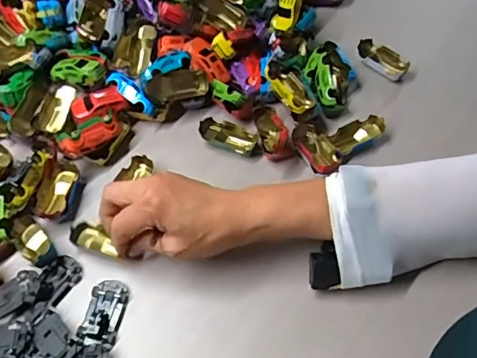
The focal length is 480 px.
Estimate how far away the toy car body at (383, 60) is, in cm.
56.2
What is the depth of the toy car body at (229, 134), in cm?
52.0
